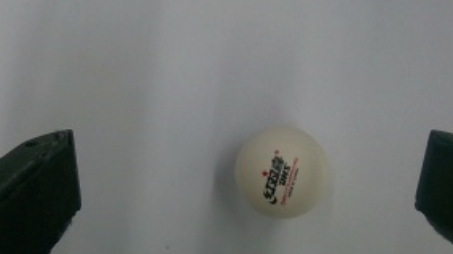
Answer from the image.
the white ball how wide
0.038 m
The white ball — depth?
0.140 m
